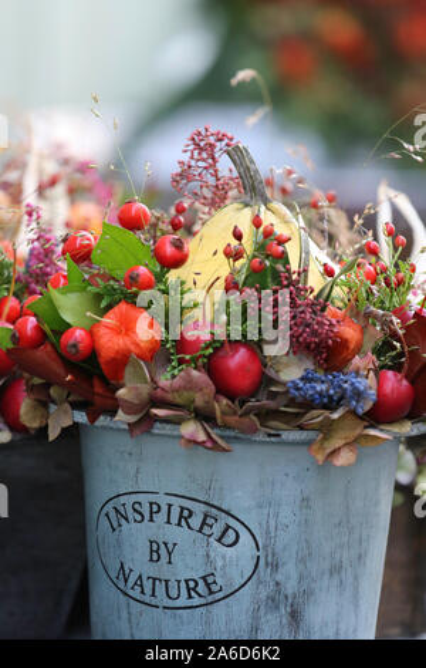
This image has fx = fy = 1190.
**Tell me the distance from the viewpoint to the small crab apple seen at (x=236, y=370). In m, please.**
0.692 metres

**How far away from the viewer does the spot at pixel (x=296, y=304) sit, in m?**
0.690 metres

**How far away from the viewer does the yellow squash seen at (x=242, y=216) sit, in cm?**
77.9 centimetres

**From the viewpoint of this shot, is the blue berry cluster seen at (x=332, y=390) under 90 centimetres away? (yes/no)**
yes

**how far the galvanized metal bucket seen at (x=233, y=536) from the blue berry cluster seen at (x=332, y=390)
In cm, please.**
11.6 centimetres

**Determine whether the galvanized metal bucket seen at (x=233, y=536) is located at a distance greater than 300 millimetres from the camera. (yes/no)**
yes

